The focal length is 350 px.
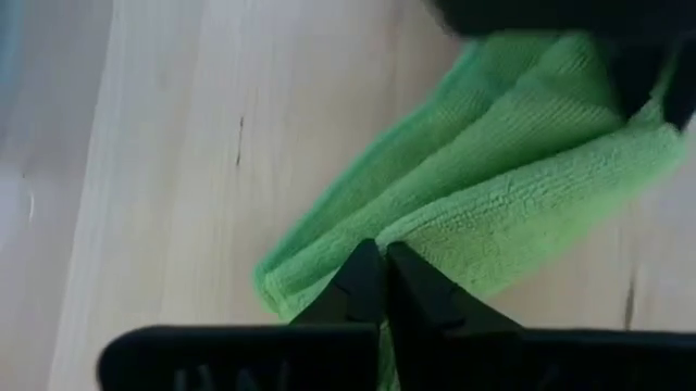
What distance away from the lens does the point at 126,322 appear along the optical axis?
157 mm

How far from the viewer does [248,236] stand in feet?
0.510

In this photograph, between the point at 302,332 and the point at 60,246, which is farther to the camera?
the point at 60,246

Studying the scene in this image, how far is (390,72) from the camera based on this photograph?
0.160 meters

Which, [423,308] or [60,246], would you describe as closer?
[423,308]

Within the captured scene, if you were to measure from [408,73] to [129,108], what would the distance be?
0.134 m

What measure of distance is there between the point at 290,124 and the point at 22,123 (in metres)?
0.138

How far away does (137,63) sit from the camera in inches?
6.72

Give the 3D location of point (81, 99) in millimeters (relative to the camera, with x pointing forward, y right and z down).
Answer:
(172, -134, -49)

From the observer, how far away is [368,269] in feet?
0.265

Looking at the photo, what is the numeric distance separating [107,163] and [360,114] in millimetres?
123

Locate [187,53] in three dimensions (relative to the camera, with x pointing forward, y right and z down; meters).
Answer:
(0.168, -0.079, -0.070)

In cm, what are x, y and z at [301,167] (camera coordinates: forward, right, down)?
(15.6, -2.2, -1.4)

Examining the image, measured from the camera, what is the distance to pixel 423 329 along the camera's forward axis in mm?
66

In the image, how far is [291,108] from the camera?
16.0 cm

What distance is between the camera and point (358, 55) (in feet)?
0.530

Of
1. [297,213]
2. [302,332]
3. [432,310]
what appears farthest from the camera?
[297,213]

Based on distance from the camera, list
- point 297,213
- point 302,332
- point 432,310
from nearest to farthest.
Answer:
point 302,332 < point 432,310 < point 297,213

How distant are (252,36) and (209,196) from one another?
0.078 meters

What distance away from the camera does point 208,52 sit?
0.167 m

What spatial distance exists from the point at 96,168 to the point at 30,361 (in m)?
0.092

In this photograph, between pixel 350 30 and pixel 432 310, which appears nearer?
pixel 432 310

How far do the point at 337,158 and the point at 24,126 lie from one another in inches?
6.28
